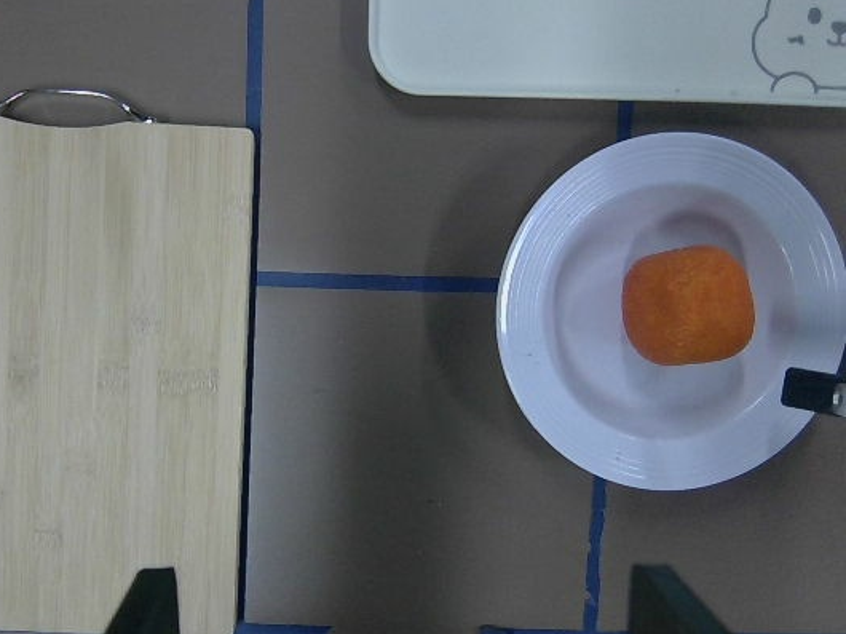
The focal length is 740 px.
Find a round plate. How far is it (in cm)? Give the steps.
Pixel: (645, 425)
Endpoints: (671, 133), (671, 489)
Size in pixels = 489 - 133 = 356 px
Real size ≈ 22.3 cm
Distance from the camera = focal length * real size / size in pixels = 740 * 22.3 / 356 = 46.4 cm
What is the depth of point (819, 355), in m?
0.466
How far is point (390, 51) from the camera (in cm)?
46.8
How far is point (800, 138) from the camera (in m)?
0.482
